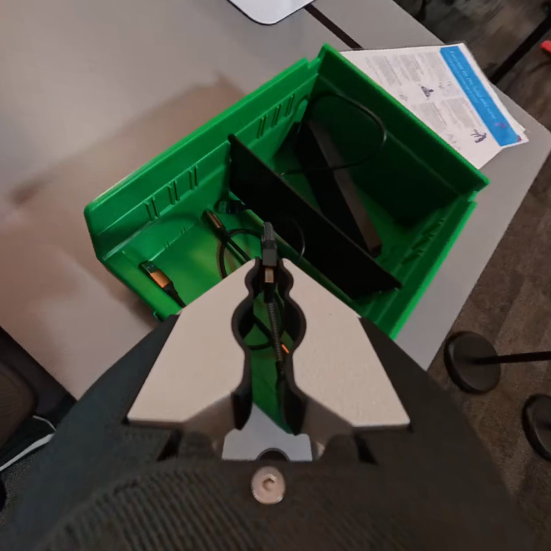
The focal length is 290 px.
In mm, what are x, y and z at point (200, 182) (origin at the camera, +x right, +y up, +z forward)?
(-69, 85, 267)

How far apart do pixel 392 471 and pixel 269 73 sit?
0.476m

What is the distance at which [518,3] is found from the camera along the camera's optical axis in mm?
2274

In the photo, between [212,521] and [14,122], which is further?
[14,122]

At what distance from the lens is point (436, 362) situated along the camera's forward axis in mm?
1146

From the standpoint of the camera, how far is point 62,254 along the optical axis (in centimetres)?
26.8

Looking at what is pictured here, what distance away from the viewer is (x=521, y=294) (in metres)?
1.337

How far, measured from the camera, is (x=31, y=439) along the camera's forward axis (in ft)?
1.132

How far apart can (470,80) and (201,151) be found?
20.83 inches

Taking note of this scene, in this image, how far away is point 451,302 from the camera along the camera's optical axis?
0.353 metres

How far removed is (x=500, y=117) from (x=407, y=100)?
17.4 cm

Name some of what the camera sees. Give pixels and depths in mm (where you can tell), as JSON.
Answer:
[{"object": "black divider", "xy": [298, 217], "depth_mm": 273}, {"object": "braided usb cable", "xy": [274, 329]}, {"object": "bin", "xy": [165, 188], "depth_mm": 232}, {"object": "printed sheet", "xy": [447, 91], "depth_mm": 486}, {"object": "orange plug", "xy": [159, 277]}]

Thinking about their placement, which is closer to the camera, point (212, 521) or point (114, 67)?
point (212, 521)

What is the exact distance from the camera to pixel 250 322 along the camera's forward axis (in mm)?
108

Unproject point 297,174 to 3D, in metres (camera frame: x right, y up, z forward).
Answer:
(0.026, 0.123, 0.359)

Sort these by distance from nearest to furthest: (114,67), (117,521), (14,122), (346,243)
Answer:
(117,521), (346,243), (14,122), (114,67)

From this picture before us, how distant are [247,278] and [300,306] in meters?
0.027

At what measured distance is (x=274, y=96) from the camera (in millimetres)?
276
